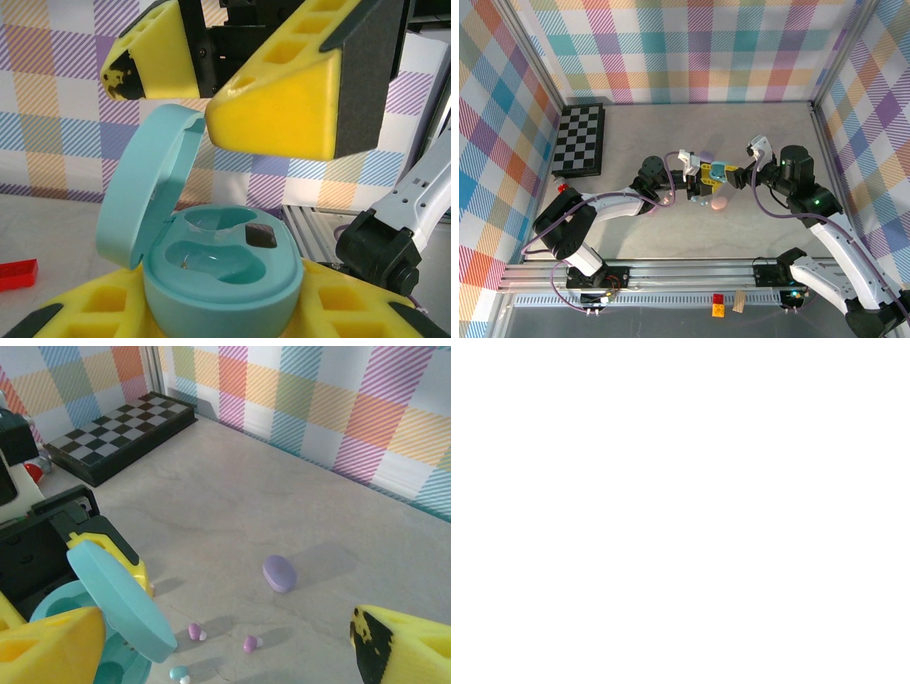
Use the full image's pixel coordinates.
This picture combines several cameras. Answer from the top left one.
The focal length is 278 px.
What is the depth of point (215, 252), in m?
0.072
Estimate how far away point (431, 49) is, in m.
0.573
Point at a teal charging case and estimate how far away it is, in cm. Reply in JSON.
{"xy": [224, 271], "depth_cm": 7.1}
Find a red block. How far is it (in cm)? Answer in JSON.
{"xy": [18, 273], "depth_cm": 37.3}
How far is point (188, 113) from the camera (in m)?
0.079
